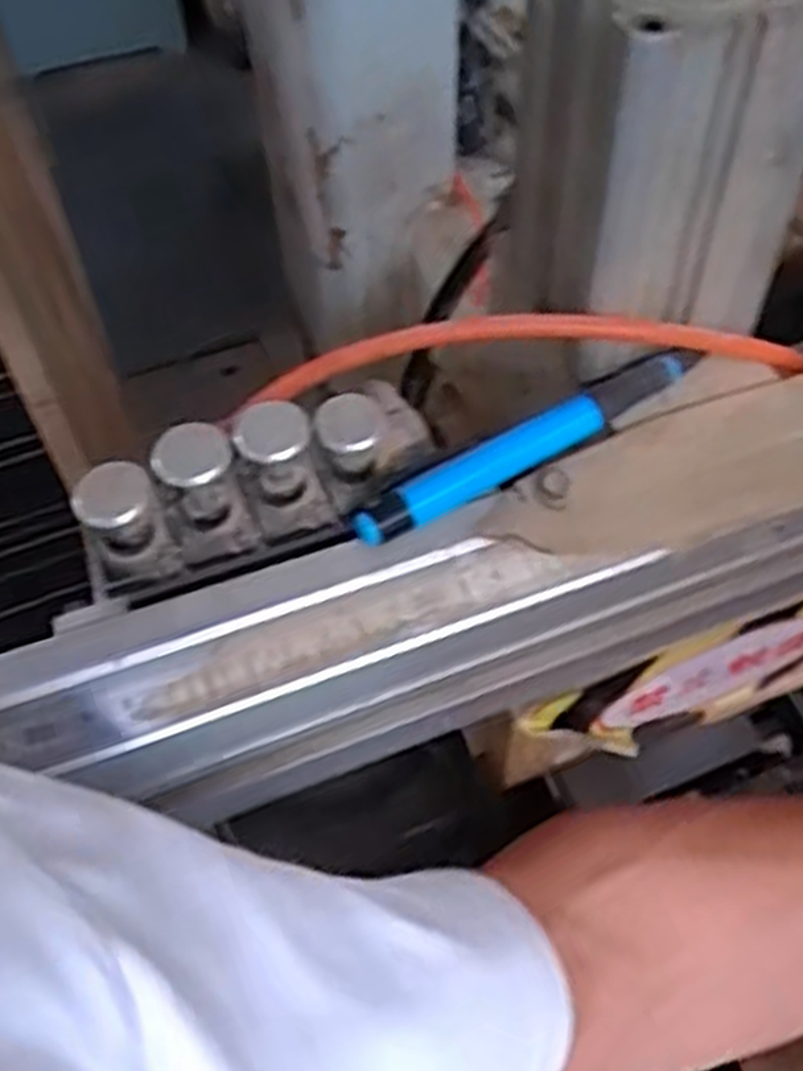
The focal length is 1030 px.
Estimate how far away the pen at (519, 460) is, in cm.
30.1
